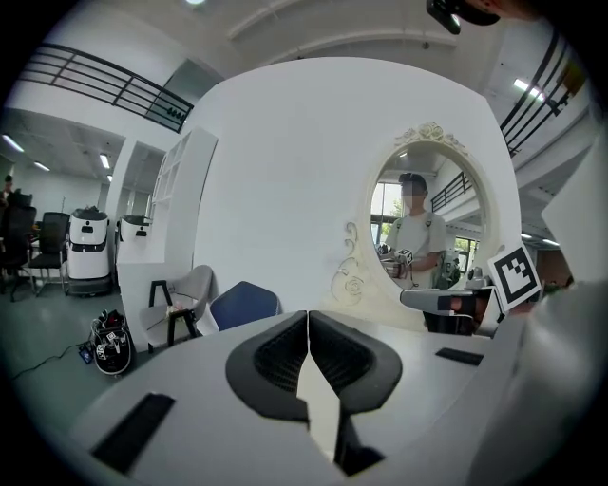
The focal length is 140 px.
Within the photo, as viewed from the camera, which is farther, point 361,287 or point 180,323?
point 180,323

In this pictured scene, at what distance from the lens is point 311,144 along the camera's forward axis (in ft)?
2.028

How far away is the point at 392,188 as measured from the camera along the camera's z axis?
0.473m

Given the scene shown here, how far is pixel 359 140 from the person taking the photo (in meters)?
0.513

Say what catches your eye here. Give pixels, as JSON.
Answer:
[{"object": "mirror", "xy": [427, 224]}]

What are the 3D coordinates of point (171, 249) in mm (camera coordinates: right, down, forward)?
(-1015, 53, 859)

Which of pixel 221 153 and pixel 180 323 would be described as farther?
pixel 221 153

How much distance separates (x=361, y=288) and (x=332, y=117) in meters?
0.797

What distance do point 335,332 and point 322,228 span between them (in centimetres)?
51.0

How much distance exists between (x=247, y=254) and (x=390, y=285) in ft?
2.242

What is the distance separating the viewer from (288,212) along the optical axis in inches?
25.57

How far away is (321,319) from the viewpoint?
0.090 meters

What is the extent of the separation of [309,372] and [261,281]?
46.4 centimetres

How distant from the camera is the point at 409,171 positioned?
44.5 cm

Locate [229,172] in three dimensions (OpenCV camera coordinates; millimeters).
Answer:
(-536, -498, 892)

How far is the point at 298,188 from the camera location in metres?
0.633

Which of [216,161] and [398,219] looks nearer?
[398,219]

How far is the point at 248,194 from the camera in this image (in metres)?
0.780
